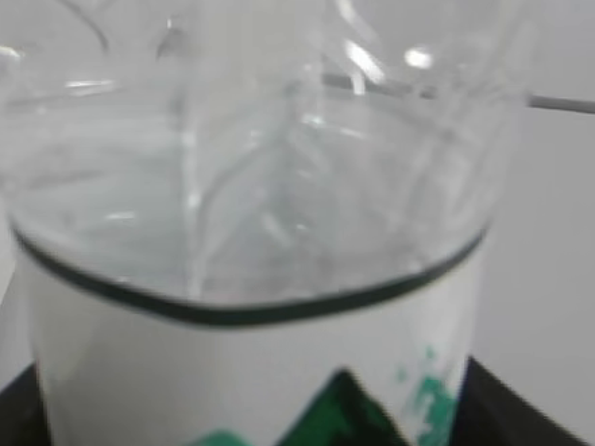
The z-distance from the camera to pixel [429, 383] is 10.3 centimeters.
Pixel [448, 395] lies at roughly 9.5 centimeters from the camera.
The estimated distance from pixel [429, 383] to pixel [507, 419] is 1.7 centimeters.
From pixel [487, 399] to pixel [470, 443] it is 0.7 centimeters.
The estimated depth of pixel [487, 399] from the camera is 9.2 centimeters.
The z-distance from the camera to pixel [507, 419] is 8.7 centimeters.
